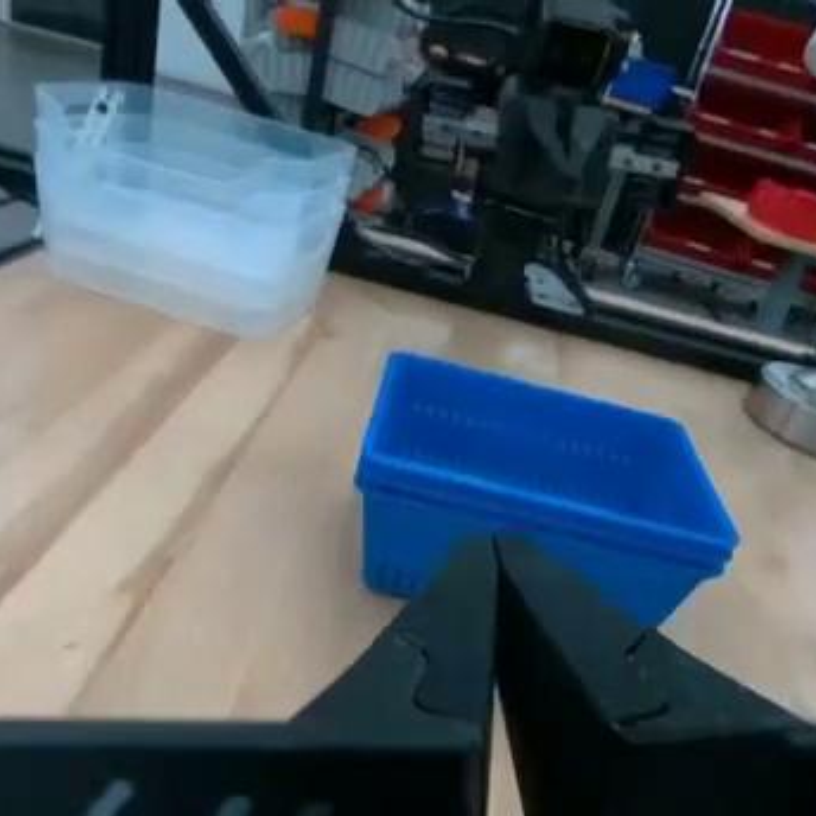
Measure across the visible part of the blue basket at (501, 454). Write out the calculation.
Physical size ≈ 13.9 cm
Edges: (358, 463), (728, 556)
Size in pixels = √((728 − 358)² + (556 − 463)²) = 382 px
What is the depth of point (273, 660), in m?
0.276
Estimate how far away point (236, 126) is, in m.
0.580
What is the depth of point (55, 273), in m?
0.534
